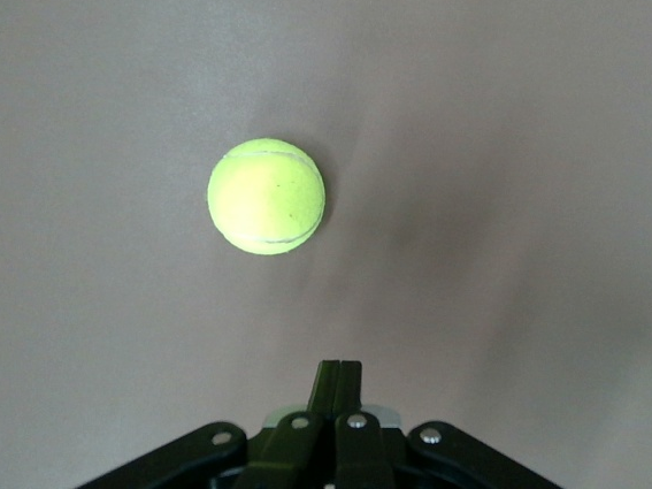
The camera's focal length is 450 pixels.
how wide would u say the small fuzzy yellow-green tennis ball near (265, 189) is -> 6.7cm.
